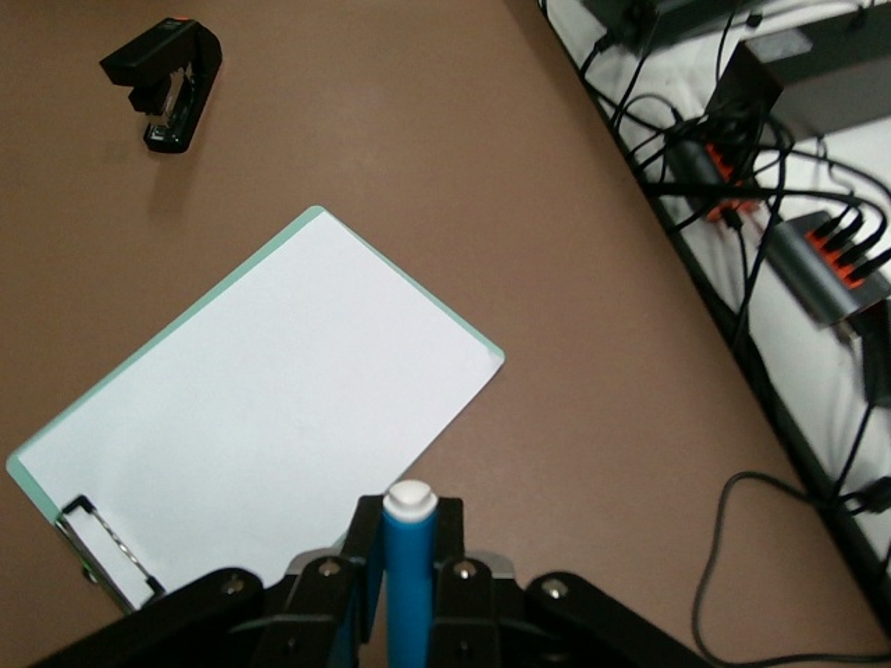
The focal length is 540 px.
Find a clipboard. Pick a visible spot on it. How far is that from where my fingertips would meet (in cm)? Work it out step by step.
Where the fingertips would meet: at (413, 532), depth ≈ 16.4 cm
Clipboard: at (227, 448), depth ≈ 39.3 cm
Ahead = object depth − fingertip depth = 39.3 − 16.4 = 22.9 cm
Right of the fingertips ≈ -15.1 cm
Down from the fingertips ≈ 2.3 cm
Total distance = √(ahead² + right² + down²) = √(22.9² + (-15.1)² + 2.3²) = 27.5 cm
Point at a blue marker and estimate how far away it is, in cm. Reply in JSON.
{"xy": [409, 501], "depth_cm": 14.1}
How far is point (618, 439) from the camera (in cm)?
40.2
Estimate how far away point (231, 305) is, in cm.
44.0
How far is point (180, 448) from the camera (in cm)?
39.2
